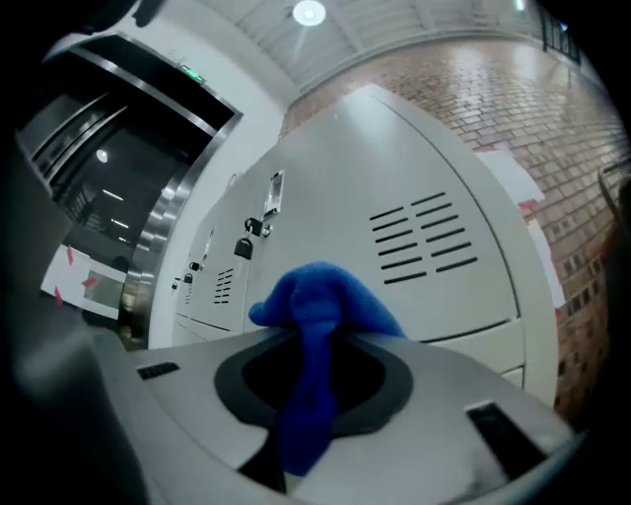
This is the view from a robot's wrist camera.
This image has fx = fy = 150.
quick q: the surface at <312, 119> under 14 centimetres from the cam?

Nope.

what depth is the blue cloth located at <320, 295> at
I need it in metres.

In camera coordinates, the blue cloth located at <320, 295> has a depth of 0.091 metres.

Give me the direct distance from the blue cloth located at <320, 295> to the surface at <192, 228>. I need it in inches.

In the real scene, the blue cloth located at <320, 295> and the surface at <192, 228> are separated by 33.9 inches, point to point.

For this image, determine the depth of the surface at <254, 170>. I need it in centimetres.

The surface at <254, 170> lies at roughly 35.2 centimetres from the camera.

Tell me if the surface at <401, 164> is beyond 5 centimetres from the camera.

Yep.

